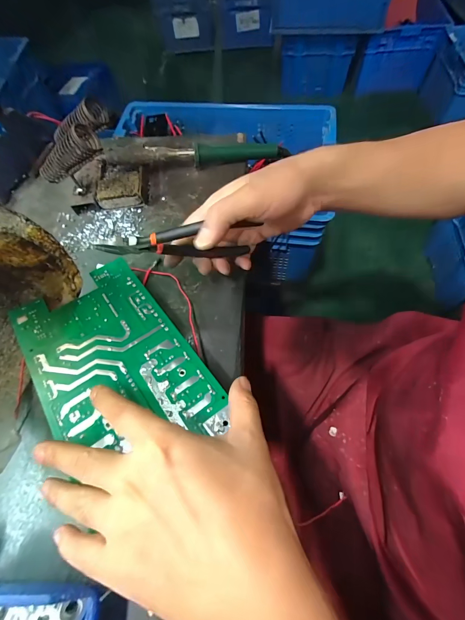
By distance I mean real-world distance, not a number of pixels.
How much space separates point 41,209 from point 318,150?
408 millimetres

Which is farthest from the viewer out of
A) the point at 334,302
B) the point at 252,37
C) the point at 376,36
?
the point at 252,37

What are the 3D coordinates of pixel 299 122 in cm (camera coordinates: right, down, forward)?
(19.2, -53.3, 81.8)

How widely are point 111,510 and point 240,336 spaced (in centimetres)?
19.2

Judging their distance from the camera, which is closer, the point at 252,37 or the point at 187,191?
the point at 187,191

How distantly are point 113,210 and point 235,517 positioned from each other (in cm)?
40.1

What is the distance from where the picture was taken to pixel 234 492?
0.16 metres

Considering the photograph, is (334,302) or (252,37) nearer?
(334,302)

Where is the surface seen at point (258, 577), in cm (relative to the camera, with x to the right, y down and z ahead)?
(1.2, 12.0, 12.9)

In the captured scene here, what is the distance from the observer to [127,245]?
26.6cm

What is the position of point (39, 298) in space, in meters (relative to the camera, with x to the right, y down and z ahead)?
(-0.214, -0.013, 0.319)

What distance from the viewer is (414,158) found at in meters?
0.27

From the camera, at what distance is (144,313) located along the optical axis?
0.979 feet

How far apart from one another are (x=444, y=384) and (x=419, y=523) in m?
0.14

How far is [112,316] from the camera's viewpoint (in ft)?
0.98

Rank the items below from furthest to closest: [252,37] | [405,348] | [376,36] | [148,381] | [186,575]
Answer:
[252,37], [376,36], [405,348], [148,381], [186,575]

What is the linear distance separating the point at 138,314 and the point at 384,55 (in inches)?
89.24

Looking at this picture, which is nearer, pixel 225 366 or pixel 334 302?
pixel 225 366

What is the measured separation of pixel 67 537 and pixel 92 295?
214 mm

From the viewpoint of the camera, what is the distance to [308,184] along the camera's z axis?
25.2 cm

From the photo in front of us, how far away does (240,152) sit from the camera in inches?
16.92

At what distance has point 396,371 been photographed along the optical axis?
1.302ft

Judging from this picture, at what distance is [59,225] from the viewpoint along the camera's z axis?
0.41 m
